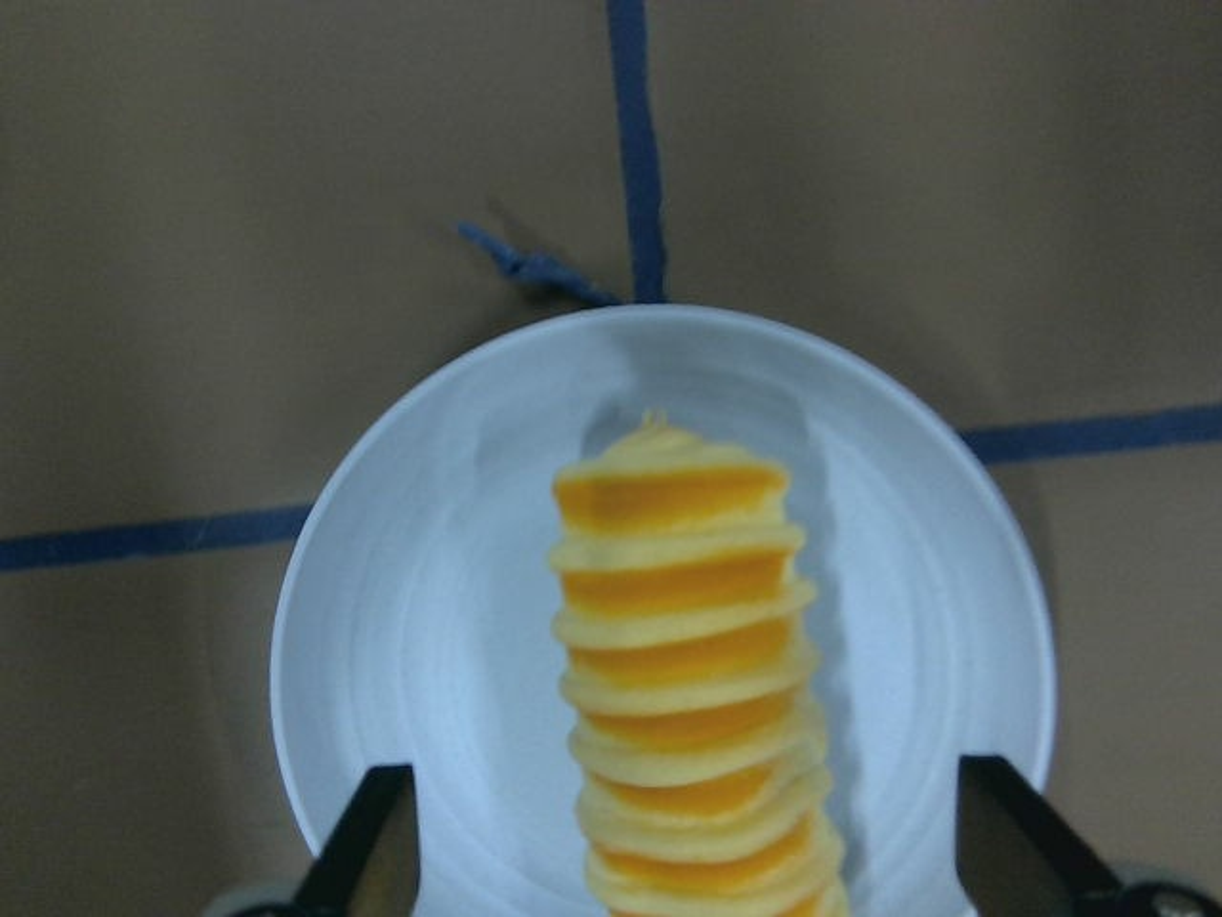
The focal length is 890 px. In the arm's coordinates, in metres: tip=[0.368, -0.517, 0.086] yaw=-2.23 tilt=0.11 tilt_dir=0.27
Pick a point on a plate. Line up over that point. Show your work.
Plate: at (419, 612)
Spot straight below the gripper: (683, 706)
Error right in the image ≈ -0.075 m
Error up in the image ≈ 0.012 m
Image right, in the arm's axes = (cos(yaw), sin(yaw)) = (cos(-2.23), sin(-2.23)) = (-0.612, -0.790)
Image up, in the arm's axes = (-sin(yaw), cos(yaw)) = (0.790, -0.612)
Move = error right × image right + error up × image up = -0.075 × (-0.612, -0.790) + 0.012 × (0.790, -0.612) = (0.055, 0.052) m
Goal = tip + move = (0.368, -0.517) + (0.055, 0.052) = (0.423, -0.465) m
Distance to move = √(0.055² + 0.052²) = 0.076 m
Lined up to begin with (within 0.02 m)? 0.076 ≥ 0.02, so no
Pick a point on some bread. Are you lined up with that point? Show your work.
Bread: at (680, 650)
Spot straight below the gripper: (683, 706)
Error right in the image ≈ -0.001 m
Error up in the image ≈ 0.012 m
Image right, in the arm's axes = (cos(yaw), sin(yaw)) = (cos(-2.23), sin(-2.23)) = (-0.612, -0.790)
Image up, in the arm's axes = (-sin(yaw), cos(yaw)) = (0.790, -0.612)
Move = error right × image right + error up × image up = -0.001 × (-0.612, -0.790) + 0.012 × (0.790, -0.612) = (0.010, -0.007) m
Goal = tip + move = (0.368, -0.517) + (0.010, -0.007) = (0.378, -0.524) m
Distance to move = √(0.010² + (-0.007)²) = 0.012 m
Lined up (within 0.02 m)? 0.012 < 0.02, so yes
